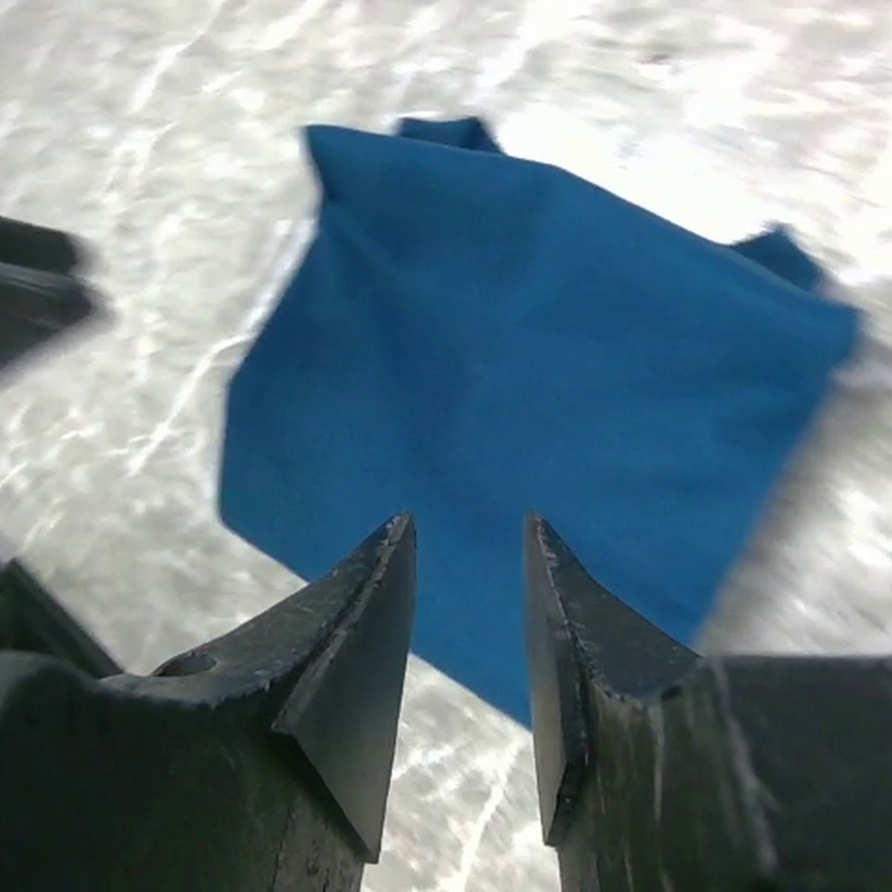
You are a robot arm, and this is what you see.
Say how far the tool tip is from the blue cloth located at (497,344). Round it.
15 cm
